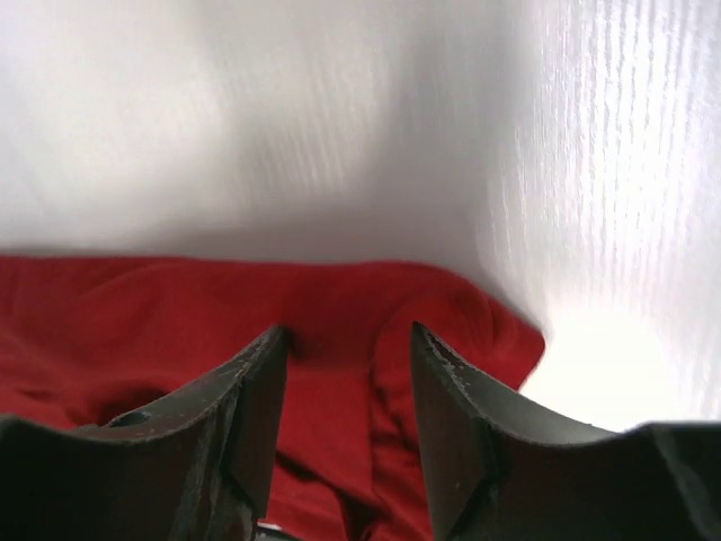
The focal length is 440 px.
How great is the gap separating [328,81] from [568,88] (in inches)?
2.87

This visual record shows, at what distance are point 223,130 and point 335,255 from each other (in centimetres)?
6.3

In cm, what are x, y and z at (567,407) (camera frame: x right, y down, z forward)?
(9.0, 5.8, 19.0)

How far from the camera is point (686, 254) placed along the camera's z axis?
5.53 inches

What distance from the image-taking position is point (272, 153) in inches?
6.43

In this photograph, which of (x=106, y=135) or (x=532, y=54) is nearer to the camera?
(x=532, y=54)

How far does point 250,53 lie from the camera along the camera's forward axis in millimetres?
146

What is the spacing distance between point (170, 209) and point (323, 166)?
3.03 inches

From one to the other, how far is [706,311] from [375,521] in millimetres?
194

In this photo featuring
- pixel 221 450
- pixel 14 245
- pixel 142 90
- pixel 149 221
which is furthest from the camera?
pixel 14 245

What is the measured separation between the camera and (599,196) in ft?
0.45

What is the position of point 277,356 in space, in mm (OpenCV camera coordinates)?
(-23, 23, 125)

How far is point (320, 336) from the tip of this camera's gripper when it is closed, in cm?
3.4

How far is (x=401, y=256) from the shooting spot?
0.17m

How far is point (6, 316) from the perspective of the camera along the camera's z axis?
228 millimetres

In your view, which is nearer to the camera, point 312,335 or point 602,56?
point 602,56

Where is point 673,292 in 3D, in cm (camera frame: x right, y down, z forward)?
(10.6, 0.6, 14.8)

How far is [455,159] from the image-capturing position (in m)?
0.14

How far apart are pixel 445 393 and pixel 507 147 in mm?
85

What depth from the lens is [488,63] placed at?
12.8cm

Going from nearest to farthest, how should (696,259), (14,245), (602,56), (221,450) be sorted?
(221,450)
(602,56)
(696,259)
(14,245)

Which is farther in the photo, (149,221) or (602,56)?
(149,221)

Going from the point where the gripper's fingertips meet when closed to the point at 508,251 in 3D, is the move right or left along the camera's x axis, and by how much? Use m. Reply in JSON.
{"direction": "right", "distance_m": 0.057}

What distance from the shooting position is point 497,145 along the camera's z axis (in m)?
0.14

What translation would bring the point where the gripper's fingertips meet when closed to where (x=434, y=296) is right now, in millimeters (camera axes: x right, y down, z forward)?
(31, -12, 12)

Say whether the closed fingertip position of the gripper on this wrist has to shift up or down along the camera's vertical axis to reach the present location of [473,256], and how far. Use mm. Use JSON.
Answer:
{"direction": "up", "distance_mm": 27}

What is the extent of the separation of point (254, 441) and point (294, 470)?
164mm
